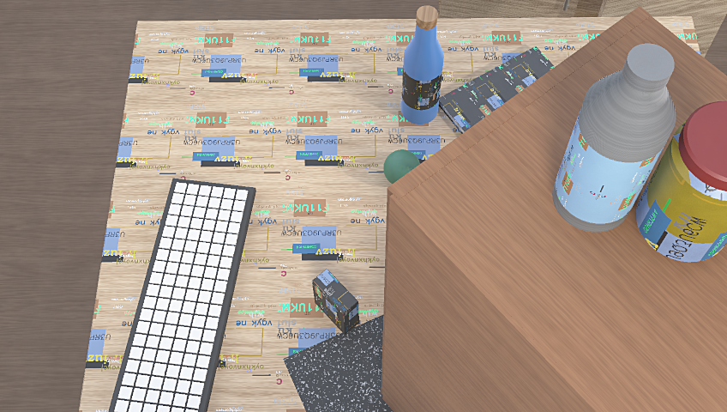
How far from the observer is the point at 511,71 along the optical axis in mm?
1476

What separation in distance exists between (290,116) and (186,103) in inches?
6.79

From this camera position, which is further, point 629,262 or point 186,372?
point 186,372

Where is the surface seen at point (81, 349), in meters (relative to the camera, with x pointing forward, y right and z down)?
(2.241, -0.702, 0.358)

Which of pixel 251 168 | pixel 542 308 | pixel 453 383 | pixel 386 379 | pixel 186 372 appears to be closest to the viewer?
pixel 542 308

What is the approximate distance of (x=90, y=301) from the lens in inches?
90.66

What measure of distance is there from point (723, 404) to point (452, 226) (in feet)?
0.783

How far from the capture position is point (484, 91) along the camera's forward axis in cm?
145.7

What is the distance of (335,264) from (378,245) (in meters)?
0.071

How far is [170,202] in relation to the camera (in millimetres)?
1363

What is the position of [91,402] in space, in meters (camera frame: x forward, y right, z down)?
(1.229, -0.372, 0.268)

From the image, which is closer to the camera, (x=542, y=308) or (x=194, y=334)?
(x=542, y=308)

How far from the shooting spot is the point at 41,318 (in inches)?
89.82

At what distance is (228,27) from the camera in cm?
154.4

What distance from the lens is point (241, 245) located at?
1327mm

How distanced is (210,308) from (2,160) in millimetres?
1491

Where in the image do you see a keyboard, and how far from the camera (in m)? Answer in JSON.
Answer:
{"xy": [185, 299], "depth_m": 1.285}

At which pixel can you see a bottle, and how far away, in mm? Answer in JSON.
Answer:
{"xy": [616, 142], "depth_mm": 610}

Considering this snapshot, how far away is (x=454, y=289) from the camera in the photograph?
73.9 centimetres
